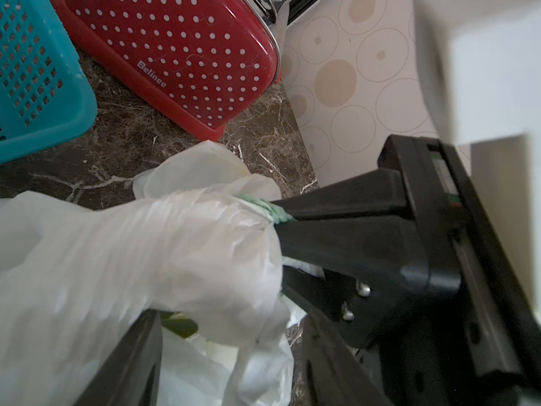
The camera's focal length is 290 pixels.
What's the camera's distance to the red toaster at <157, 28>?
Around 0.334 metres

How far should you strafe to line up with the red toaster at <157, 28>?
0.081 metres to the left

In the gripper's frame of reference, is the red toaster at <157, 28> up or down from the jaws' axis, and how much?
0.065 metres up

